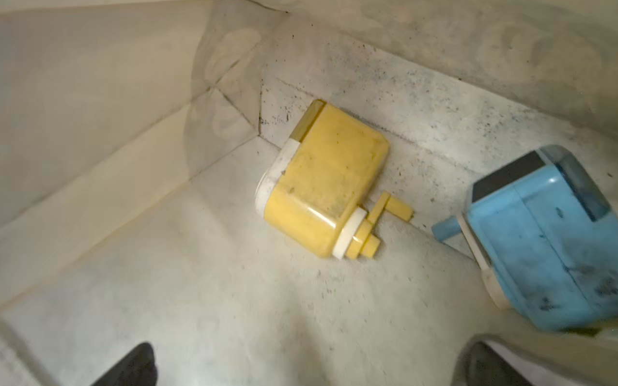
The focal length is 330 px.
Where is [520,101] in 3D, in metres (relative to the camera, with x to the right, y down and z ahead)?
(0.127, -0.052, 0.196)

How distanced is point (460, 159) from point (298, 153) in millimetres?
110

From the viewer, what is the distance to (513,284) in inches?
7.27

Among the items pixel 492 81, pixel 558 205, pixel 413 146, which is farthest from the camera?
pixel 413 146

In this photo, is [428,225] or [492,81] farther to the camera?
[428,225]

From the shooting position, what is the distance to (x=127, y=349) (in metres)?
0.185

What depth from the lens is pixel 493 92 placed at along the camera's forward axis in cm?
20.1

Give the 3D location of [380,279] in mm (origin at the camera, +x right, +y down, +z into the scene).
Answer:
(47, 53, 219)

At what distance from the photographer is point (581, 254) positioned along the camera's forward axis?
0.166m

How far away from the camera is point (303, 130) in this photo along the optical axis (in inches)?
8.66

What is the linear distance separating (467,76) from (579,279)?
11.9 cm

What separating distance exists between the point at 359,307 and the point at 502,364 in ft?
0.422

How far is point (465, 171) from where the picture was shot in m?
0.224

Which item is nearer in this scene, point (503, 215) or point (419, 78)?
point (503, 215)

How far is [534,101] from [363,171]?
4.15 inches

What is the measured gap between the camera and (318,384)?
184mm

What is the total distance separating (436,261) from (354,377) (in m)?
0.093

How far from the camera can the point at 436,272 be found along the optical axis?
0.738 ft

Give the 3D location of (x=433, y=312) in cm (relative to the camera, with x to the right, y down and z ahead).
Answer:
(7.8, 6.9, 20.9)

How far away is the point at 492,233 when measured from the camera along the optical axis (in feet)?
0.596

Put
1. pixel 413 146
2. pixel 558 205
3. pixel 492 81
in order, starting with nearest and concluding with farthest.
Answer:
pixel 558 205 < pixel 492 81 < pixel 413 146

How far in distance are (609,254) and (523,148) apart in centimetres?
7.0
